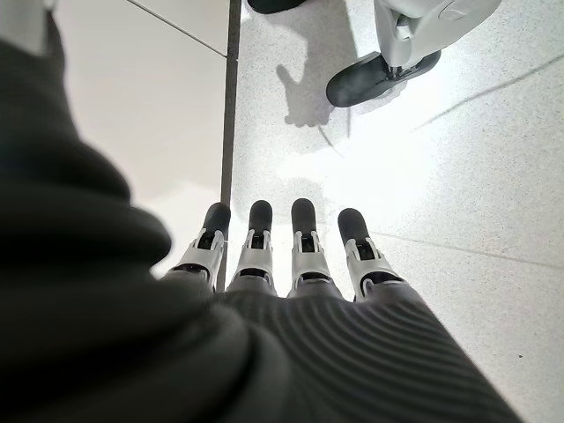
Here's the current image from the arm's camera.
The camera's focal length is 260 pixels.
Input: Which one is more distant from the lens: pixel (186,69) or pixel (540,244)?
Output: pixel (540,244)
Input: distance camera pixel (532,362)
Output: 0.477 metres
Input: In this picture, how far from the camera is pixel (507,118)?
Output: 0.412 metres
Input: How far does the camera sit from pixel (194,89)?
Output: 0.372 metres
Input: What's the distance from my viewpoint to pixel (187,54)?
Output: 0.343 metres
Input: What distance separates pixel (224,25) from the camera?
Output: 0.406 metres
